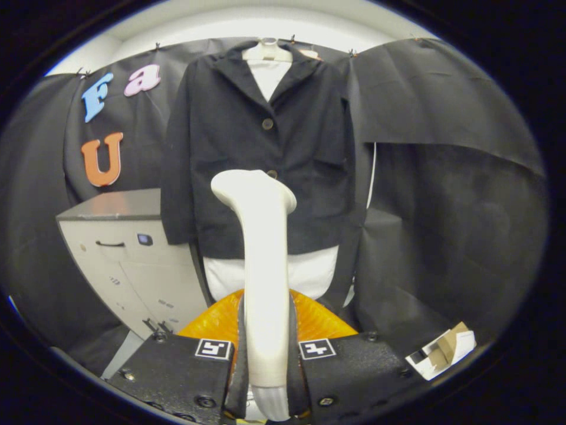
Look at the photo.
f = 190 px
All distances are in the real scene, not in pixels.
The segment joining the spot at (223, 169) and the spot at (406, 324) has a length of 123.8 centimeters.
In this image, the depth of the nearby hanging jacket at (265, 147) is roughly 37.1 centimeters.
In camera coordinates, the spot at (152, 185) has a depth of 74.6 centimeters.
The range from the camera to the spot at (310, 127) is 38.7 centimeters.
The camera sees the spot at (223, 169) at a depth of 36.0 centimeters.
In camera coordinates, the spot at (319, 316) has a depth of 9.7 centimeters.
